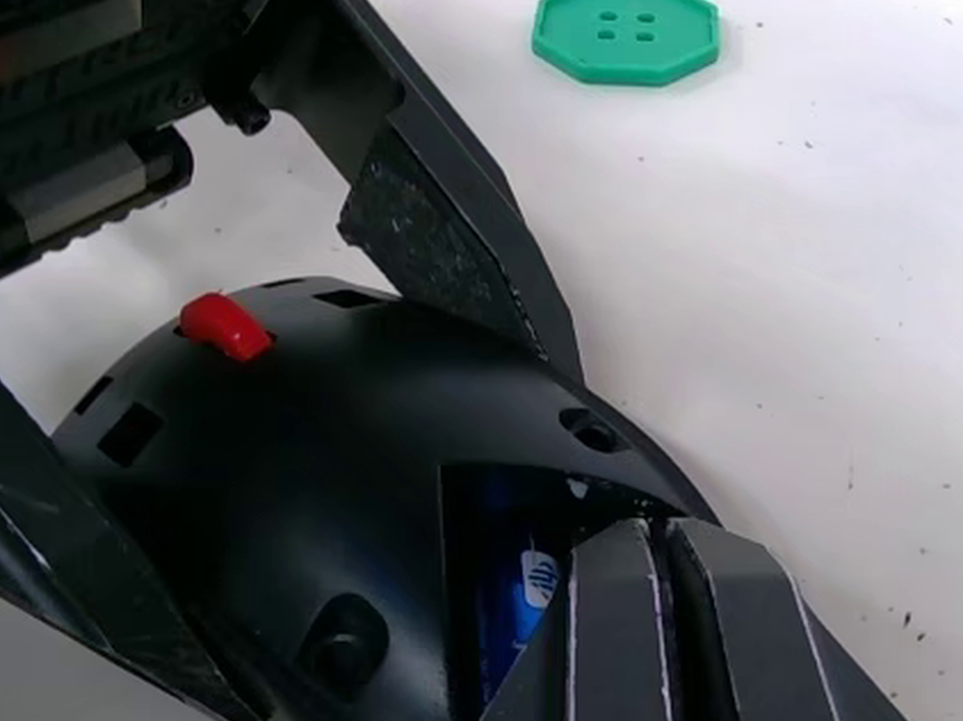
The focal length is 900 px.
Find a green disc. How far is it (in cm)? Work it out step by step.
Pixel: (608, 28)
Edge pixels: (535, 27), (717, 35)
Span in pixels = √((717 - 535)² + (35 - 27)²) = 182 px
True span ≈ 4.4 cm
Distance = focal length · true span / span in pixels = 900 · 4.4 / 182 = 21.8 cm
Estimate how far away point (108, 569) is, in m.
0.10
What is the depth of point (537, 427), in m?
0.12
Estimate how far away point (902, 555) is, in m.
0.13
